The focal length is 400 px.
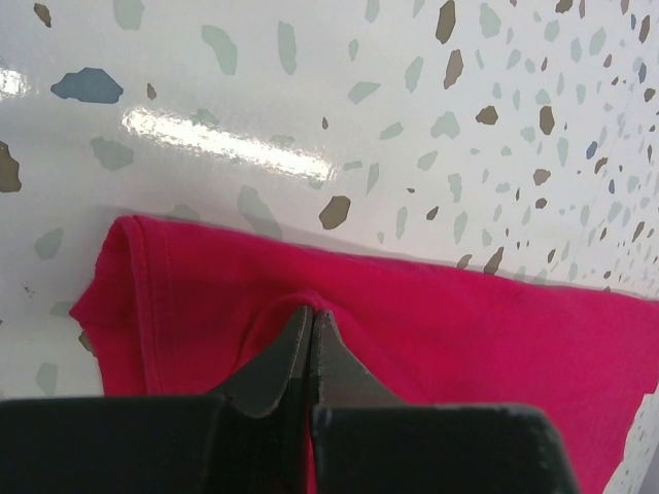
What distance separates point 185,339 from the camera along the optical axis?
0.513ft

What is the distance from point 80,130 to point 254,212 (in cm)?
6.9

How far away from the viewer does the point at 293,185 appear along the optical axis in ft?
0.592

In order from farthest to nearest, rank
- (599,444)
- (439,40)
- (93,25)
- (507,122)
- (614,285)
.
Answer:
(599,444)
(614,285)
(507,122)
(439,40)
(93,25)

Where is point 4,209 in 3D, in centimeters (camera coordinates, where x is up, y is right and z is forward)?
(1.3, -10.6, 12.7)

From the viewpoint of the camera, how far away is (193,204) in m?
0.159

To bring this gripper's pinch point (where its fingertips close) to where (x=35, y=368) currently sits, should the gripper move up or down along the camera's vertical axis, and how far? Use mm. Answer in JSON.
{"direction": "down", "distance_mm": 19}

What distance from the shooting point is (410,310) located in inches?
8.88

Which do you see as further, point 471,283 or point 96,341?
point 471,283

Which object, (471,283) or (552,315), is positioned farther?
(552,315)

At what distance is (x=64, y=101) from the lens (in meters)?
0.128

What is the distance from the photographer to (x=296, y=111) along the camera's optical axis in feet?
0.563

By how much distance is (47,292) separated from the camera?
0.140 m

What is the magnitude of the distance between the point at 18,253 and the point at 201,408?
0.137 metres

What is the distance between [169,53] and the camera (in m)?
0.141

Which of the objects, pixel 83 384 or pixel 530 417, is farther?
pixel 83 384

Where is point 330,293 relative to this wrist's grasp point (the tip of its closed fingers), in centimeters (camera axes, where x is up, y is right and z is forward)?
(0.4, 0.5, 4.1)

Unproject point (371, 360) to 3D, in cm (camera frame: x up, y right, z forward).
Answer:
(-6.1, 1.9, 22.0)

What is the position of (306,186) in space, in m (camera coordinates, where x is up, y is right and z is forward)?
(0.029, -0.014, 0.184)

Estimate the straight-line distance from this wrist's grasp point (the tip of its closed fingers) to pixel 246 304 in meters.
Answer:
0.035

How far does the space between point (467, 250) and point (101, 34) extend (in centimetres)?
21.9

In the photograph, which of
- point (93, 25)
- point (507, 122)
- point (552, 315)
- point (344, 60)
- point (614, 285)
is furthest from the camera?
point (614, 285)

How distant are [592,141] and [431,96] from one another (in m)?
0.177

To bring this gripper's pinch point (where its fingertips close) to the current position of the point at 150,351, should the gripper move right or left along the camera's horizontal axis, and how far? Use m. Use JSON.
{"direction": "left", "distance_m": 0.061}

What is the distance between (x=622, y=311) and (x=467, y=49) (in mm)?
341

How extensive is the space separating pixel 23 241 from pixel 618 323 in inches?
19.39

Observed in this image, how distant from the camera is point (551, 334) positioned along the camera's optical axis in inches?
13.23
